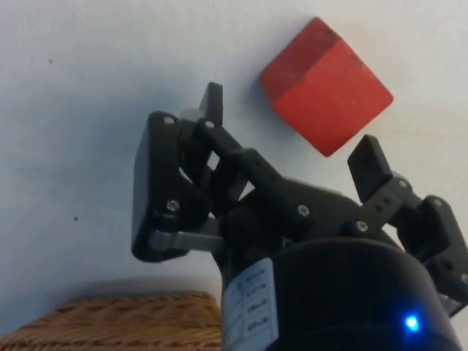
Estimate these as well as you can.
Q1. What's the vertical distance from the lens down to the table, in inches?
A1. It's 10.4 inches up.

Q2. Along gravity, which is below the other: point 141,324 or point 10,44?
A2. It's point 10,44.

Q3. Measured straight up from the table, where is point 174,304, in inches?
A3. Its height is 0.7 inches.

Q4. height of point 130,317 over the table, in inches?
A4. Its height is 1.5 inches.

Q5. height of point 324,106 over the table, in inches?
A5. Its height is 1.9 inches.

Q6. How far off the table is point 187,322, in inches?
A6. It's 1.8 inches up.

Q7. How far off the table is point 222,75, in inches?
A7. It's 0.0 inches up.

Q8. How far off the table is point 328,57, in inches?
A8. It's 1.8 inches up.

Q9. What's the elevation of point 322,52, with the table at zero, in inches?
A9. Its height is 1.7 inches.

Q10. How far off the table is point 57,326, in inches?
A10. It's 1.7 inches up.

